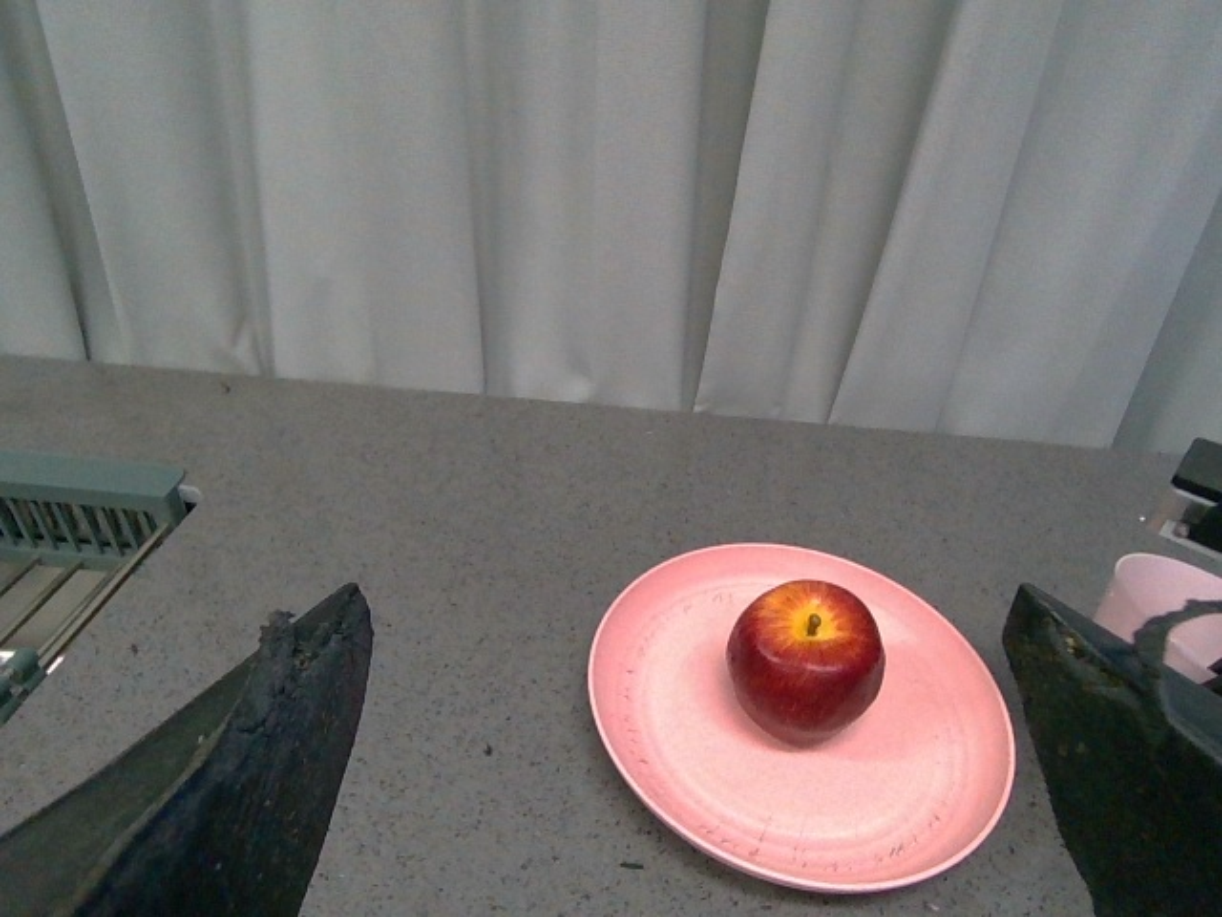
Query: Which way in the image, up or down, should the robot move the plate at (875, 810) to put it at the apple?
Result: up
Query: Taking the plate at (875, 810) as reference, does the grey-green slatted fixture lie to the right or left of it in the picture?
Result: left
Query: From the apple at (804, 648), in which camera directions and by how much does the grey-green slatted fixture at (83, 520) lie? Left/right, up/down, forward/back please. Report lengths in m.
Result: left: 0.516 meters, then up: 0.048 meters, then forward: 0.226 meters
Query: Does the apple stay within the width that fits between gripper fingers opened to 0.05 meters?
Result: no
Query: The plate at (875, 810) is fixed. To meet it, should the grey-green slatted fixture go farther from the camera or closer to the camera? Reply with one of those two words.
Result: closer
